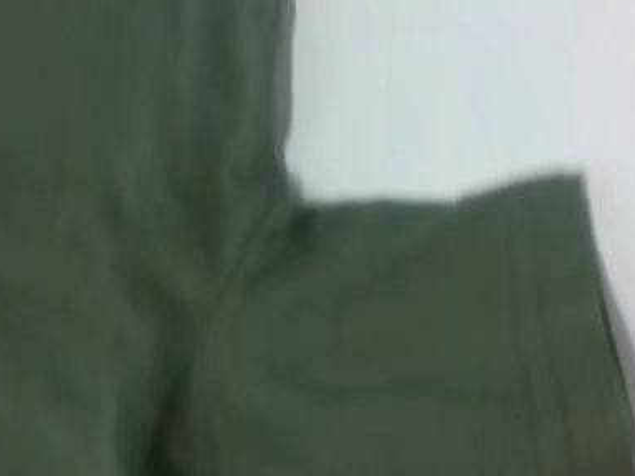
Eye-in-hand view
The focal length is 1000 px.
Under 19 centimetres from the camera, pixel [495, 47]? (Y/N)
N
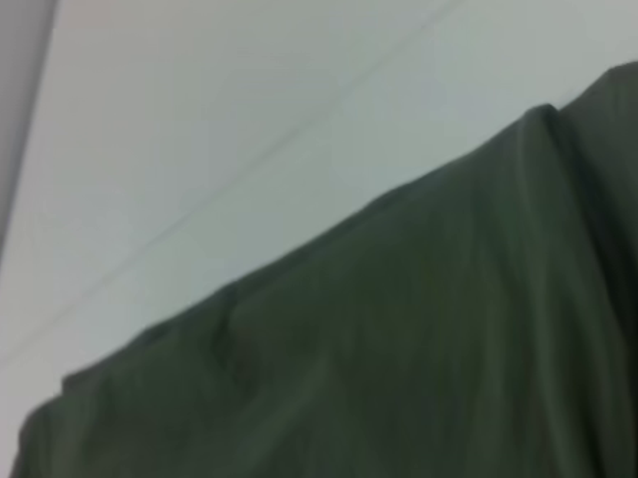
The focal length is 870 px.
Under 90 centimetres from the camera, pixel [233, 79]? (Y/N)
Y
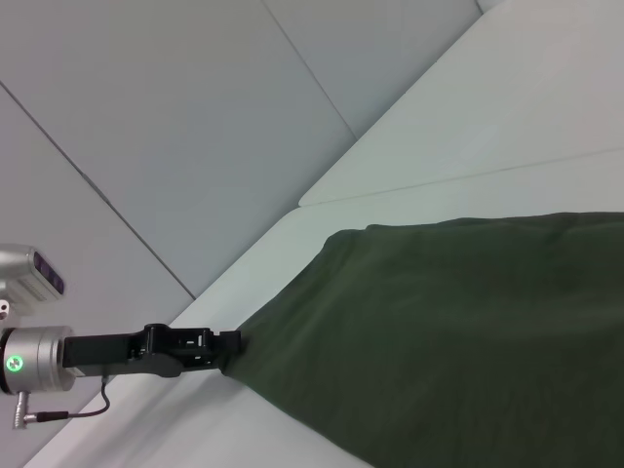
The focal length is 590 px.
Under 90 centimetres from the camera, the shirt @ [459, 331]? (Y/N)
Y
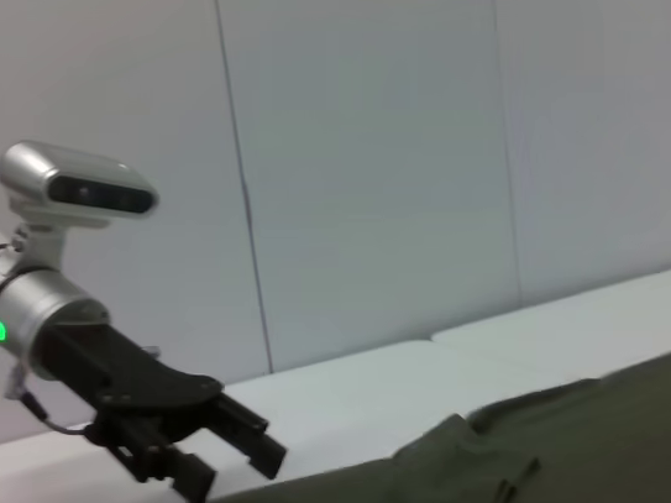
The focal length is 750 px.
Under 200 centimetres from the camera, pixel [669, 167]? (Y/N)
Y
